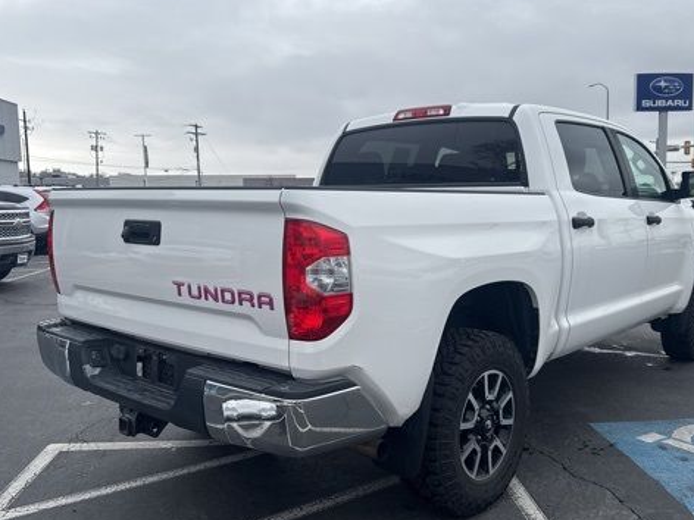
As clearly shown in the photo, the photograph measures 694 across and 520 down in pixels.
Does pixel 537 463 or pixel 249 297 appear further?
pixel 537 463

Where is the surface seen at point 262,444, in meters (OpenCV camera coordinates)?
(-0.31, 0.68, 2.48)

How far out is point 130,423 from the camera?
3.22m

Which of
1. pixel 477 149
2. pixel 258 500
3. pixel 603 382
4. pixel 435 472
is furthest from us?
pixel 603 382

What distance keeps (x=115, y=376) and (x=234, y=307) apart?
916 millimetres

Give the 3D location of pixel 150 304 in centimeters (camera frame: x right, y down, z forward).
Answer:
(-89, 20, 311)

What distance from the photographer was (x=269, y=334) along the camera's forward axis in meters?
2.59

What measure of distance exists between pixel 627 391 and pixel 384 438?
9.97 ft

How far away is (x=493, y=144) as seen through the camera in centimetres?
404

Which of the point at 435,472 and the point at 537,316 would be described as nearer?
the point at 435,472

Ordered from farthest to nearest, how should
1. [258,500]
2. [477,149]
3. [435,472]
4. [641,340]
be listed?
1. [641,340]
2. [477,149]
3. [258,500]
4. [435,472]

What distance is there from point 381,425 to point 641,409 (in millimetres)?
2933

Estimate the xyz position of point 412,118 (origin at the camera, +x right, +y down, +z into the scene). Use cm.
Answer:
(43, -94, 449)

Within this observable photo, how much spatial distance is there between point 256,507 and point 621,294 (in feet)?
8.68

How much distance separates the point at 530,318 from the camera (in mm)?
3547

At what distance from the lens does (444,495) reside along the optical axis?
3005 millimetres

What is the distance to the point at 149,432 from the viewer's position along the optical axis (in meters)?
3.25

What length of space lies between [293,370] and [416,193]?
0.89m

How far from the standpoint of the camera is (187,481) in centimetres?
376

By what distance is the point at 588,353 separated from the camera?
6.51 meters

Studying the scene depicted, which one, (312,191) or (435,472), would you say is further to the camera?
(435,472)

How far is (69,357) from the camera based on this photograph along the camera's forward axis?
130 inches

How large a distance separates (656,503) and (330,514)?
1.63 meters
